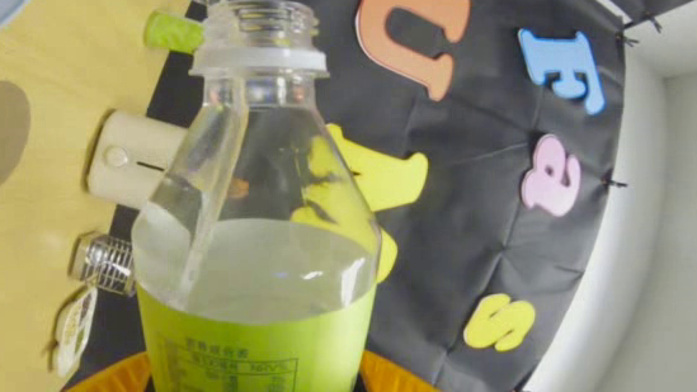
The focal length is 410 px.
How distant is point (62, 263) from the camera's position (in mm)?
479

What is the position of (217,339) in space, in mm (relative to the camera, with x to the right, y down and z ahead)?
(-29, 38, 86)

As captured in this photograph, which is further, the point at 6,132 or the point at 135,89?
the point at 135,89

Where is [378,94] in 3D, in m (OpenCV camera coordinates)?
(0.071, -0.244, 0.846)

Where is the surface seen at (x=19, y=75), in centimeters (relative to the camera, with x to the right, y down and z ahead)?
(-27.5, -12.2, 25.1)

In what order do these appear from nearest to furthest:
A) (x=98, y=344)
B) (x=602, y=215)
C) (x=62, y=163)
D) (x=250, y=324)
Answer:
(x=250, y=324) → (x=62, y=163) → (x=98, y=344) → (x=602, y=215)

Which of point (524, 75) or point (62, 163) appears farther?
point (524, 75)

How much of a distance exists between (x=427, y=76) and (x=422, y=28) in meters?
0.13

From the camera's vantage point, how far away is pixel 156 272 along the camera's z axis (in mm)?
88

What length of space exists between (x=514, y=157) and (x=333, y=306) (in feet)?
3.30

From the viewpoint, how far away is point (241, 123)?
0.10 m

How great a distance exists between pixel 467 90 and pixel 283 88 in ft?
3.03

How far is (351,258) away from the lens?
98 mm

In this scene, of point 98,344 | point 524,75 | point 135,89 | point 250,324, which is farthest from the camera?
point 524,75

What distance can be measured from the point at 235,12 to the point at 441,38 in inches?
35.39

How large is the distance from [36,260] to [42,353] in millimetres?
206

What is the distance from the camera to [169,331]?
0.09m

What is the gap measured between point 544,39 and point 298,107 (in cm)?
116.6

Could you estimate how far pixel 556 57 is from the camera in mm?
1012

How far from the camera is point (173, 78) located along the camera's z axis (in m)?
0.68

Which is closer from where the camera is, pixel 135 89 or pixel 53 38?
pixel 53 38

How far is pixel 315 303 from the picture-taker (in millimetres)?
91

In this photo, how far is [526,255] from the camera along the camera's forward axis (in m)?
1.05
